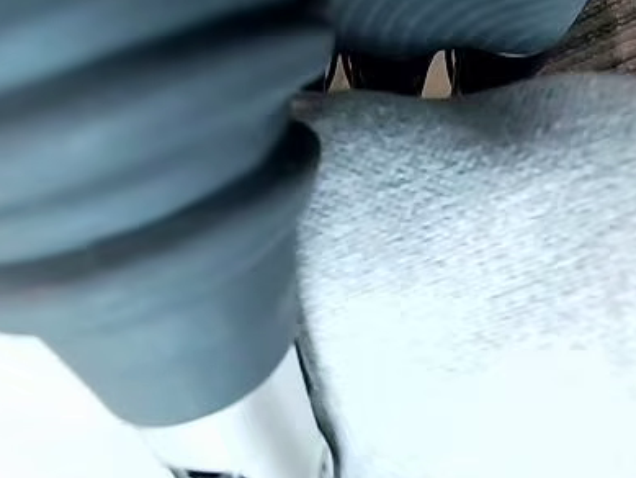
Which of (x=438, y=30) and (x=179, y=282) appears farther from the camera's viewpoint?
(x=438, y=30)

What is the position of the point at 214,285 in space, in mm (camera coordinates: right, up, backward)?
(-13, -6, -63)

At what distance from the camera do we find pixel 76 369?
0.233 ft

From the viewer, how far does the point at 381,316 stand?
80 mm

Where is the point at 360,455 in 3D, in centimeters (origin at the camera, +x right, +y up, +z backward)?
(0.8, -3.9, -8.9)

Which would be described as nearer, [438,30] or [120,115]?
[120,115]

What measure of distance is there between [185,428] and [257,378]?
0.047ft

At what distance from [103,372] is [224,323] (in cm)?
1.9

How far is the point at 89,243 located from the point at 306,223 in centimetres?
3.3

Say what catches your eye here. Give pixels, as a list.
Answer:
- cushion (609, 320)

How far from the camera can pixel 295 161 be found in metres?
0.063

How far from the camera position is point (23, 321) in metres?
0.062

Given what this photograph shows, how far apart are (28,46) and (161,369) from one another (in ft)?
0.146

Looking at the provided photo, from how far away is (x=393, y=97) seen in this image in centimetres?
8.6

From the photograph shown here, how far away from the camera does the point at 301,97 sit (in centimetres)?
8.9

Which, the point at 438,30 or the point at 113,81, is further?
the point at 438,30

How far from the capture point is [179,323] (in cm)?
6.5

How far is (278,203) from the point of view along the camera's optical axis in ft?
0.202
